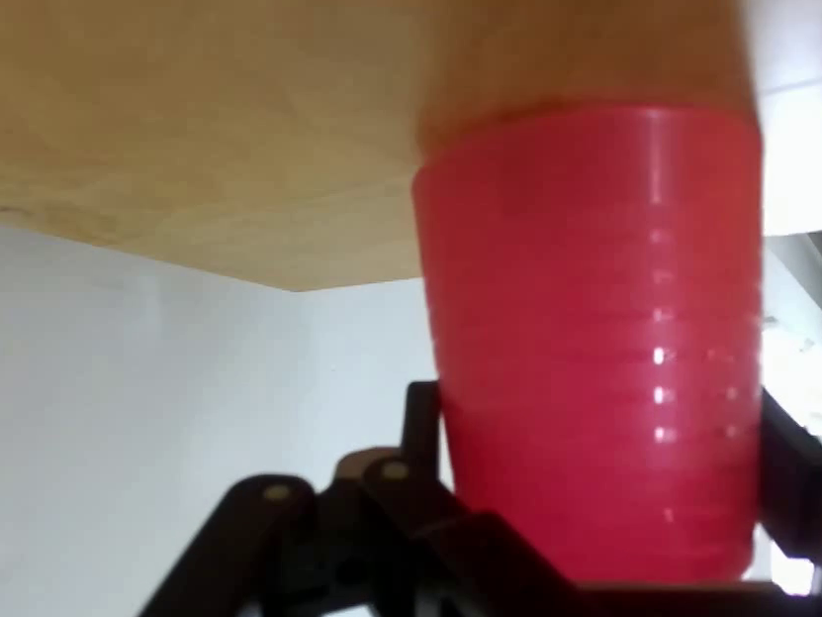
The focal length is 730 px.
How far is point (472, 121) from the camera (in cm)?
13.5
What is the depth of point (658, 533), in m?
0.13
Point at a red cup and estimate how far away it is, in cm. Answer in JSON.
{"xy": [587, 209], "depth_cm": 12.3}
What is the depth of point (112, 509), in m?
0.34
